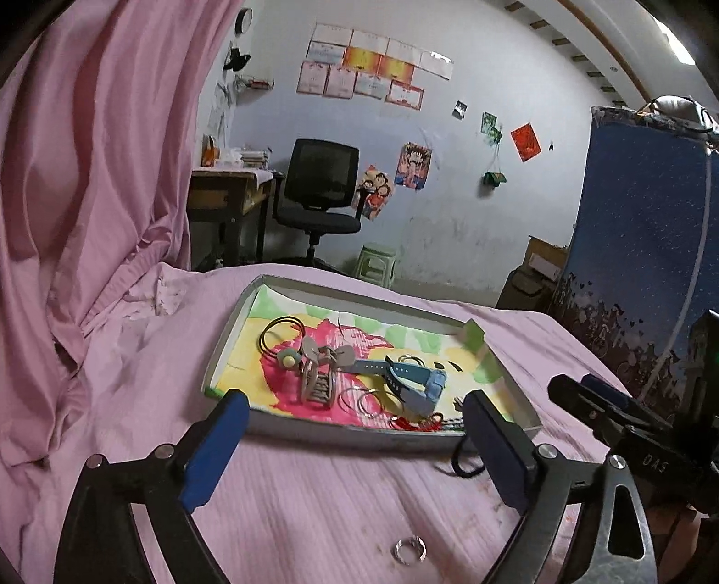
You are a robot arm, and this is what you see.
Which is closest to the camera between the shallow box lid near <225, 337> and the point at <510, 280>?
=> The nearer one is the shallow box lid near <225, 337>.
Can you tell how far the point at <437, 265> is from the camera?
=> It's 240.0 centimeters away.
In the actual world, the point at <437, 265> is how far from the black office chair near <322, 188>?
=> Roughly 120.5 centimeters in a straight line.
